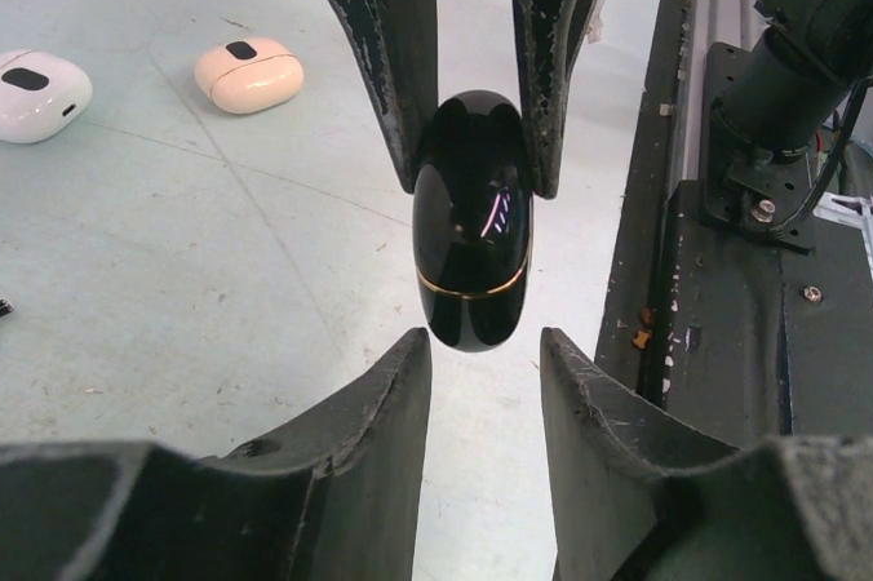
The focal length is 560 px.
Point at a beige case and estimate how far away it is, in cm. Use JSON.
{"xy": [255, 83], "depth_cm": 29.8}
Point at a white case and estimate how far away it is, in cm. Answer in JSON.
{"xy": [23, 93], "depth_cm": 25.9}
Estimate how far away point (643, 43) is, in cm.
43.9
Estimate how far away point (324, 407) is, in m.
0.093
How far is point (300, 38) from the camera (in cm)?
35.7
